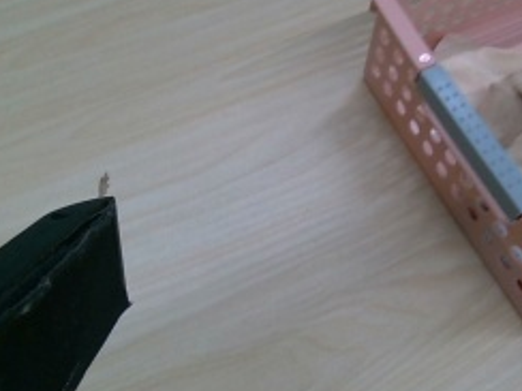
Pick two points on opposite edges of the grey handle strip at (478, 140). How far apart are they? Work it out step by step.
Real span ~ 1.6 cm
Opposite edges: (460, 153), (491, 131)
Span in the image = sqrt((491 - 460)**2 + (153 - 131)**2) = 38 px
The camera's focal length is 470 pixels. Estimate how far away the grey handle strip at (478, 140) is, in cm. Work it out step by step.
Depth = focal length * real span / span in the image = 470 * 1.6 / 38 = 19.8 cm
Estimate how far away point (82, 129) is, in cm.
28.7
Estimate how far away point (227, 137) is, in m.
0.290
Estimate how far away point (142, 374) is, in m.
0.234
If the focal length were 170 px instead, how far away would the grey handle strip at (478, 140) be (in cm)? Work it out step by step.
Depth = focal length * real span / span in the image = 170 * 1.6 / 38 = 7.2 cm
